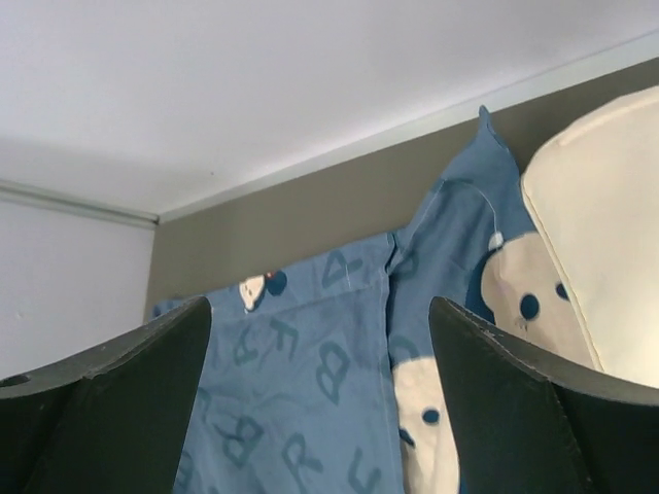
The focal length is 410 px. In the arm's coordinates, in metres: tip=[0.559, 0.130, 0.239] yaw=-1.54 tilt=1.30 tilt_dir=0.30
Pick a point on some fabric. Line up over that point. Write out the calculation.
Fabric: pixel (589, 187)
Going straight down, the gripper lands at: (517, 341)
Gap right in the image ≈ 0.073 m
Gap up in the image ≈ 0.070 m
Image right, in the arm's axes = (cos(yaw), sin(yaw)) = (cos(-1.54), sin(-1.54)) = (0.031, -1.000)
Image up, in the arm's axes = (-sin(yaw), cos(yaw)) = (1.000, 0.031)
Move = gap right × image right + gap up × image up = 0.073 × (0.031, -1.000) + 0.070 × (1.000, 0.031) = (0.072, -0.071) m
Target = tip + move = (0.559, 0.130) + (0.072, -0.071) = (0.631, 0.059) m
Distance to move = √(0.072² + (-0.071)²) = 0.101 m
Lined up already (within 0.02 m)? 0.101 ≥ 0.02, so no
